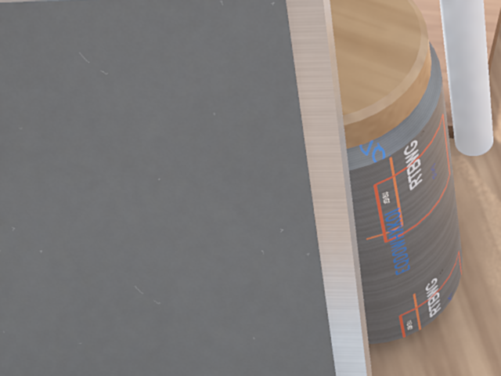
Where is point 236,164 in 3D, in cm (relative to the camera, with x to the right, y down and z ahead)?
(-0.4, -0.6, 35.9)

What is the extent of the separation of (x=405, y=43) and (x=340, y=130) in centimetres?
6.5

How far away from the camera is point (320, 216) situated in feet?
1.20

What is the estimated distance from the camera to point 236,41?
337mm

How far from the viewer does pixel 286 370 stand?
1.315ft

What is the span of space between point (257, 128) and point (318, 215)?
0.03m

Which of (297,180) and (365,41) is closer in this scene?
(297,180)

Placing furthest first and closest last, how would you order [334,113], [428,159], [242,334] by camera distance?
[428,159]
[242,334]
[334,113]

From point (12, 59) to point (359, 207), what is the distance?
0.12m

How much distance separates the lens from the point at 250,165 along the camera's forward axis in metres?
0.36

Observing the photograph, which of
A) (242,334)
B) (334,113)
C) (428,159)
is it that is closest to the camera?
(334,113)

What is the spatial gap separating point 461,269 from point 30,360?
6.58 inches

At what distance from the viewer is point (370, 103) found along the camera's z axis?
0.39m

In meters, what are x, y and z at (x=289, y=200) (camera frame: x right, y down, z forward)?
(0.010, 0.003, 0.363)

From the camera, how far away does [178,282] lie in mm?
388

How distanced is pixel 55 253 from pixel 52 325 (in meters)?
0.03

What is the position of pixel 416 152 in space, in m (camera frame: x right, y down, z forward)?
(0.050, -0.011, 0.415)

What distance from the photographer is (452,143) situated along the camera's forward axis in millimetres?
543

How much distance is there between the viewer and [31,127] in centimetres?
36.4

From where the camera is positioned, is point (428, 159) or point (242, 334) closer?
point (242, 334)

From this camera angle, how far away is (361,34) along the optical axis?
1.346ft

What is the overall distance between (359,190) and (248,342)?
0.06m
